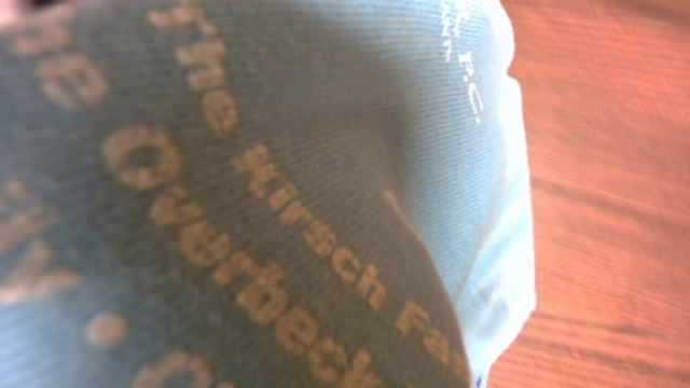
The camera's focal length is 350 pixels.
Can you tell how far the spot at [552, 19] is from the camera in cm? Round it. Spell it out. -> twenty-nine centimetres
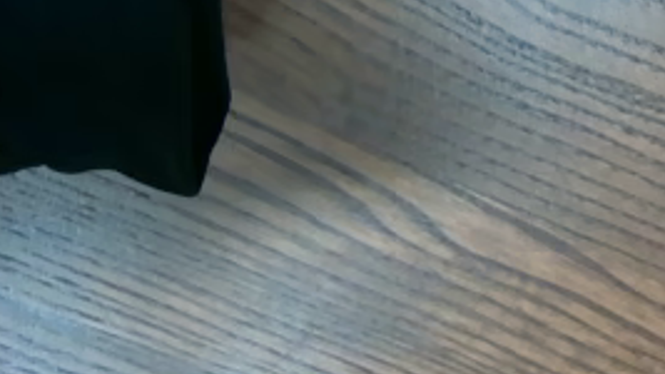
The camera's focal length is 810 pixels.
Can you tell how far the spot at [494, 26] is from the camera in cm? Round it. Spell it out. -> nineteen centimetres
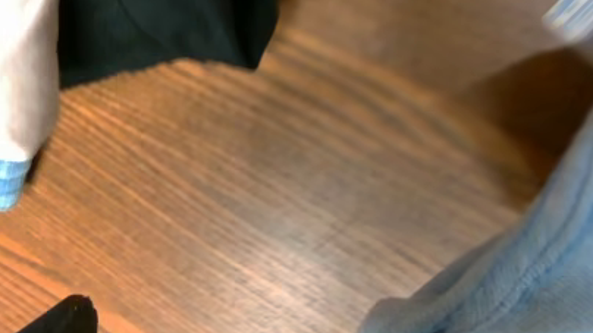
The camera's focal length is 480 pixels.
Can you tell how far the spot at [241, 78] is from the camera in cm? Round it. Spell it out. -> eighteen centimetres
